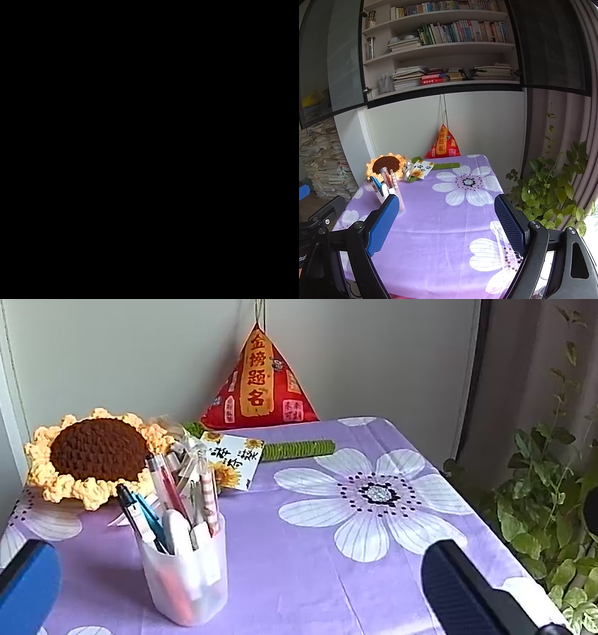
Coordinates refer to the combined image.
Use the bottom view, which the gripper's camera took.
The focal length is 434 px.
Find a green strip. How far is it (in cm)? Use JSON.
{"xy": [298, 449], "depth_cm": 61.4}
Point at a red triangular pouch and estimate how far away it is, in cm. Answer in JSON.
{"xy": [258, 391], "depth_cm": 75.1}
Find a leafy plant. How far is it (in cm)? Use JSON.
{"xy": [569, 510], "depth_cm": 60.9}
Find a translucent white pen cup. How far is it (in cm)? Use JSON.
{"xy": [190, 579], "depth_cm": 33.2}
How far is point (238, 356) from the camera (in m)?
0.863
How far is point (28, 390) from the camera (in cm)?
80.8
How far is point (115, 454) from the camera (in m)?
0.513
